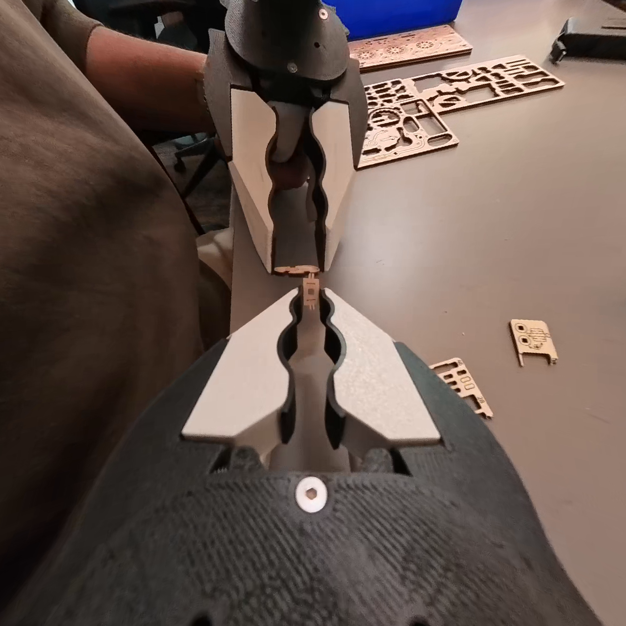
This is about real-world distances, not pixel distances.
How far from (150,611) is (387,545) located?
0.119 feet

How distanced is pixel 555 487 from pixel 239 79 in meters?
0.279

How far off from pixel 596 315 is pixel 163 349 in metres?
0.298

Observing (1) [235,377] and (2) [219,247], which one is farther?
(2) [219,247]

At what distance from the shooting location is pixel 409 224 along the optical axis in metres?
0.232

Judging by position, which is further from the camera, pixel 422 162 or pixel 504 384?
pixel 422 162

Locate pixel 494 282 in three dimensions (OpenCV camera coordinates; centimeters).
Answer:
(13.7, -2.3, 19.8)

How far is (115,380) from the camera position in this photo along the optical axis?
6.09 inches

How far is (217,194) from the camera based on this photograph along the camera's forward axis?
139.5 cm

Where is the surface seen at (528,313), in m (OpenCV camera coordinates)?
(0.151, 0.000, 0.185)

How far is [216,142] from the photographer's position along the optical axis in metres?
0.186

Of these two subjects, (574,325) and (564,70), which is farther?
(564,70)

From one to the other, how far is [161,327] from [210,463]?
0.506 ft

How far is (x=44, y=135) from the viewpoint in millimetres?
140

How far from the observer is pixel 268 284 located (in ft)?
0.704

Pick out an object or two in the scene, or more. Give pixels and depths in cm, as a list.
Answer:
- blue bin [389,13]: 40.5 cm
- small notched wooden connector [310,292]: 15.2 cm

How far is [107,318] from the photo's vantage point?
156 mm

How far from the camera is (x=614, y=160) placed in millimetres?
249
